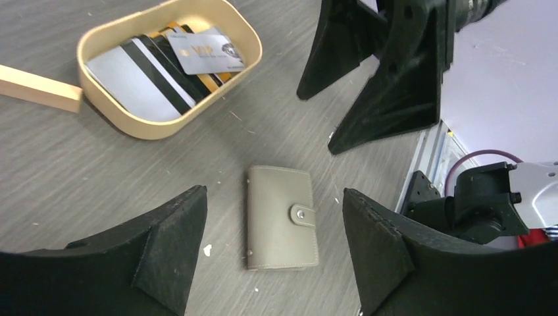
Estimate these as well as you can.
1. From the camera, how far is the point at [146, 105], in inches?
Approximately 10.3in.
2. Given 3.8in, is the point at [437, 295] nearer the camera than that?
Yes.
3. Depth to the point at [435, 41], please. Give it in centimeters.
Approximately 15.1cm.
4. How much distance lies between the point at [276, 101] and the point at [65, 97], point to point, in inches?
Approximately 9.0in.
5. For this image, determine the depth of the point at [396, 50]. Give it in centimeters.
Approximately 16.1cm.
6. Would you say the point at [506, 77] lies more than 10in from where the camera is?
Yes.
